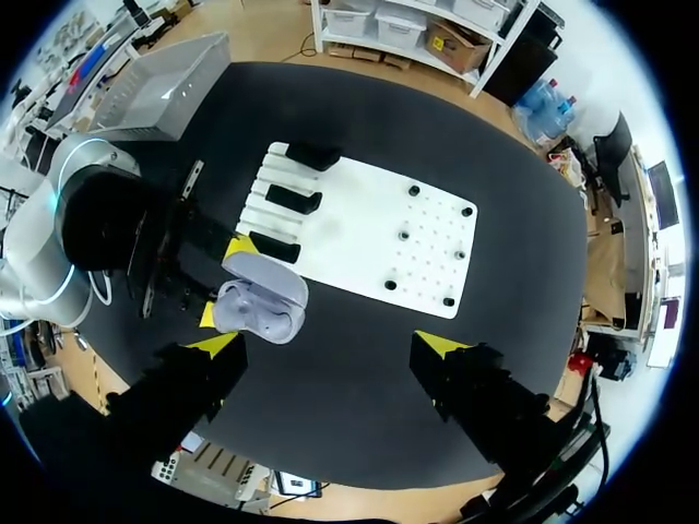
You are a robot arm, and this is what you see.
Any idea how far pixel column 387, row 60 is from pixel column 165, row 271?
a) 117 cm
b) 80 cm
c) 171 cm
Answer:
c) 171 cm
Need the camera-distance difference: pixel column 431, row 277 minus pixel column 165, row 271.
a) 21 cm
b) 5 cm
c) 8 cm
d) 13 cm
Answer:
d) 13 cm
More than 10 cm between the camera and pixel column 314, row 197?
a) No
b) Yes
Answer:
b) Yes
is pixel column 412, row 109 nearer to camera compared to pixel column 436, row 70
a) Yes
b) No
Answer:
a) Yes
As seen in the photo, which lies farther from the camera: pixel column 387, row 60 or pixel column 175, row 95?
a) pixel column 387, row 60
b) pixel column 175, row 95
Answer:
a) pixel column 387, row 60
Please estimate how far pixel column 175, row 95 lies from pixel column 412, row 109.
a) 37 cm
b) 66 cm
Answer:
a) 37 cm
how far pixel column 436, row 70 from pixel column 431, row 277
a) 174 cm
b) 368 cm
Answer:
a) 174 cm
